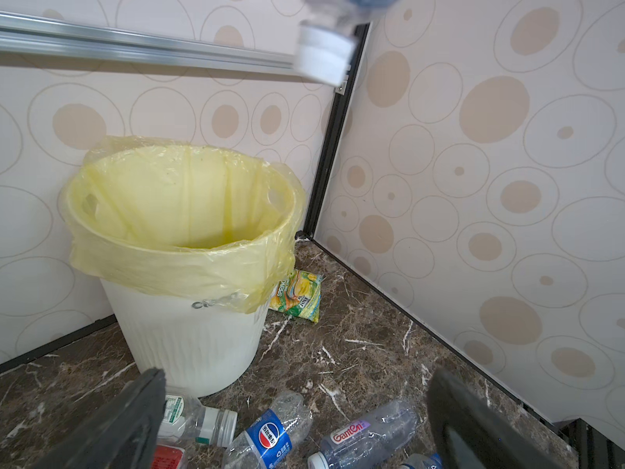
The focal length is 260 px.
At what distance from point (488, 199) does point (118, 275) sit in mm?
626

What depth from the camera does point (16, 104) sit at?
0.283 m

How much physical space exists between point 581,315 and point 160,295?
691mm

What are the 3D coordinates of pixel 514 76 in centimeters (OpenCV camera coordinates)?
(34.4, -25.3, 47.2)

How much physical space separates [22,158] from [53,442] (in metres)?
0.349

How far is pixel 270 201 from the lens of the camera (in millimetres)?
433

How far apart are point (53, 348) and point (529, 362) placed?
0.912 m

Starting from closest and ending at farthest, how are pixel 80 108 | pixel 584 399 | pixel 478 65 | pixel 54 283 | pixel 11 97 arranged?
pixel 11 97 < pixel 80 108 < pixel 54 283 < pixel 478 65 < pixel 584 399

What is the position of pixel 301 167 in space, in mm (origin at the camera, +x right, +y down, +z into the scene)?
(-33, -173, 721)

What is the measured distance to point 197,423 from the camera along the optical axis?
0.346 meters

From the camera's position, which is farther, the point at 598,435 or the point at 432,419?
the point at 598,435

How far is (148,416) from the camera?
0.079 meters

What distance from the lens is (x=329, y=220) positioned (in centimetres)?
83.9

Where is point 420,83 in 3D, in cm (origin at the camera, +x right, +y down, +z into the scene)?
(22.5, -29.6, 56.6)

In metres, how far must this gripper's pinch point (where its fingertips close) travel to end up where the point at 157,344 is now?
0.296

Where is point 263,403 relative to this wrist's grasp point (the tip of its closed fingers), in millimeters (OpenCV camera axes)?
(-76, 210, 333)

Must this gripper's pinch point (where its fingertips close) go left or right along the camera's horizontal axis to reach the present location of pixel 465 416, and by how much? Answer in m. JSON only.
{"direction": "right", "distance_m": 0.051}

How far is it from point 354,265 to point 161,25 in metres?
0.683

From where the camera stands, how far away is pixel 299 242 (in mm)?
788

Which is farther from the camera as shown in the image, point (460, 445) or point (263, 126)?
point (263, 126)

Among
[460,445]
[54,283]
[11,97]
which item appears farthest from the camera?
[54,283]

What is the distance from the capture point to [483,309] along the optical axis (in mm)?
611

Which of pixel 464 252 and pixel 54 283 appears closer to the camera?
pixel 54 283

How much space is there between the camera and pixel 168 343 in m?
0.309

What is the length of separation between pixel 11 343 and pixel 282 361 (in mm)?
445

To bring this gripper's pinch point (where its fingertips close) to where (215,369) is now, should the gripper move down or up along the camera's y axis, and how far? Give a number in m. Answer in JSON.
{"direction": "down", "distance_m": 0.133}

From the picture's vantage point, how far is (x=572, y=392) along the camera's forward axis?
1.790ft
